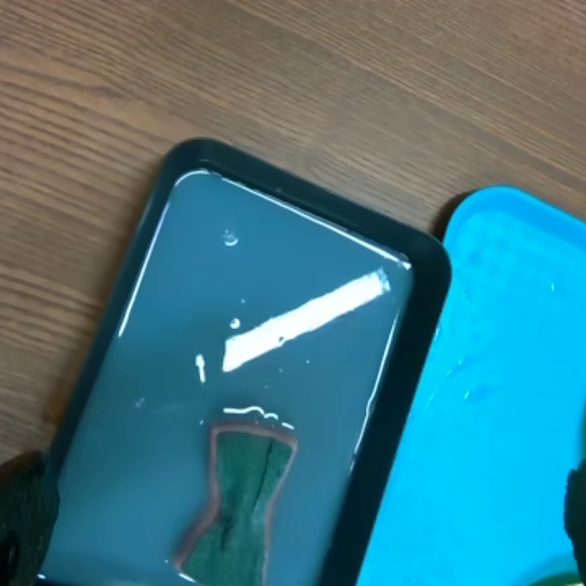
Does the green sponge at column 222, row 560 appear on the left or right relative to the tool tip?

left

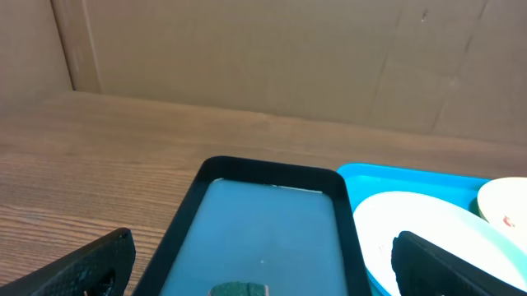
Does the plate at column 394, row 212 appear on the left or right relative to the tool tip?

right

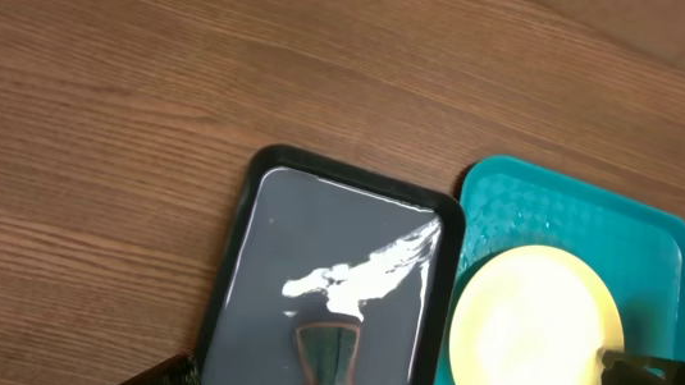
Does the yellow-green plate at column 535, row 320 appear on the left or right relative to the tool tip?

right

